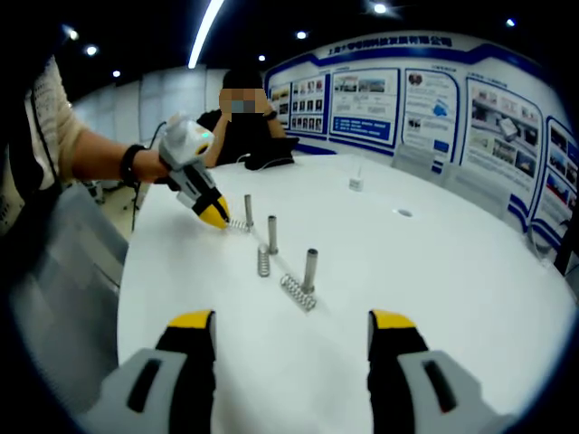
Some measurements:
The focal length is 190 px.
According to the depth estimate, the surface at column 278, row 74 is 331 cm from the camera.
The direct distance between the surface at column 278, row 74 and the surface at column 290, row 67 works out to 52 cm.
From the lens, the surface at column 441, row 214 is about 44 cm away.
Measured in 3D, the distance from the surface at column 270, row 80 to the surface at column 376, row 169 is 432 cm.
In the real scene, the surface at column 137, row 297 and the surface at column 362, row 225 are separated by 40 cm, point to point.
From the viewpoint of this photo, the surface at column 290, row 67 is 291 cm away.
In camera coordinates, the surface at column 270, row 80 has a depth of 363 cm.
